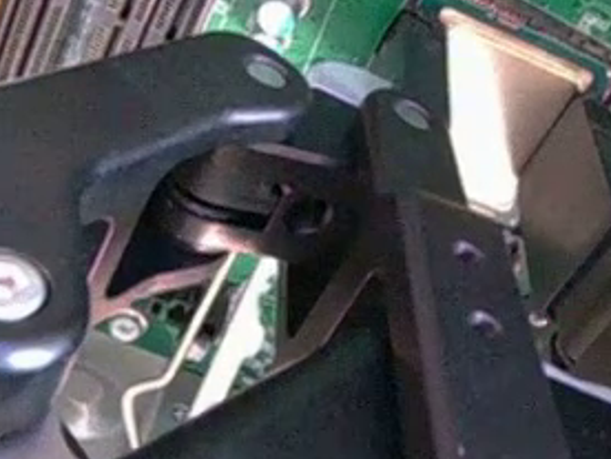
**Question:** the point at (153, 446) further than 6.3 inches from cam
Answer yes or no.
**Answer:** No.

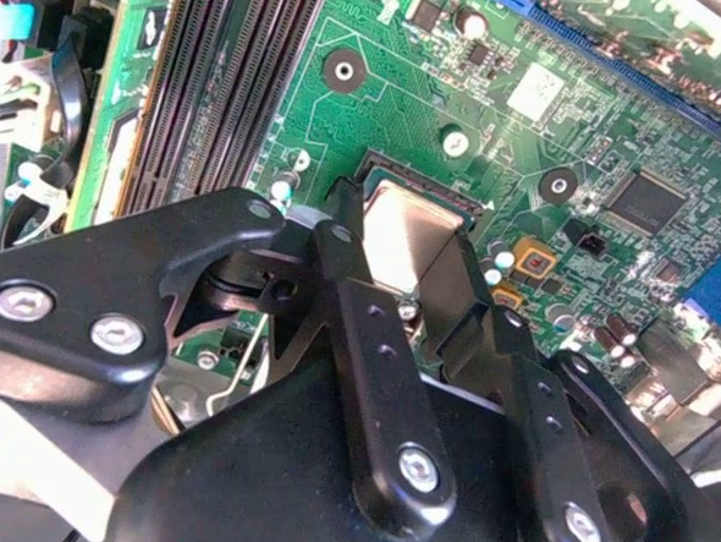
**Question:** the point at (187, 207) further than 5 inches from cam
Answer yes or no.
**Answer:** No.

